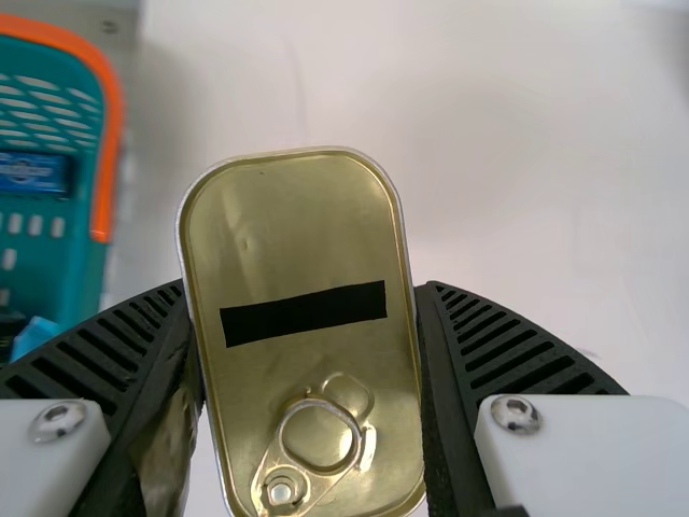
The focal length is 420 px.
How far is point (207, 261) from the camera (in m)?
0.101
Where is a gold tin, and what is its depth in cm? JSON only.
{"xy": [291, 237], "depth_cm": 10.4}
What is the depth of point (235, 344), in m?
0.103
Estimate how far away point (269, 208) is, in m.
0.103
